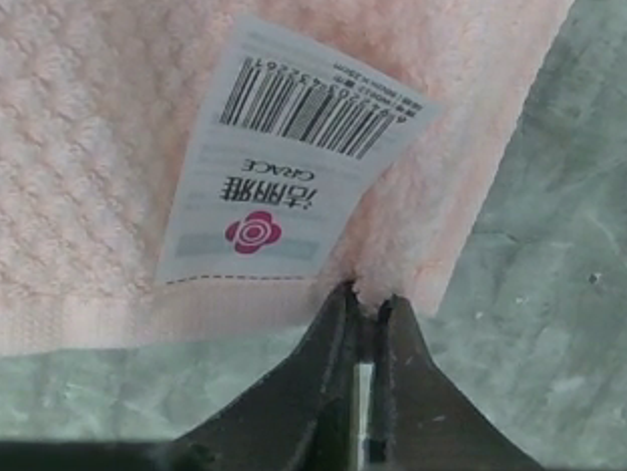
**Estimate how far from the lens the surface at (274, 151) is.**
About 4.9 inches.

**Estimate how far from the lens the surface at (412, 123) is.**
About 4.9 inches.

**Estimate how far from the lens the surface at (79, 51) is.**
About 4.5 inches.

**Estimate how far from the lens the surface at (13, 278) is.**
About 5.3 inches.

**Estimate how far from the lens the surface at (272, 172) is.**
About 5.0 inches.

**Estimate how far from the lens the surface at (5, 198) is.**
About 4.9 inches.

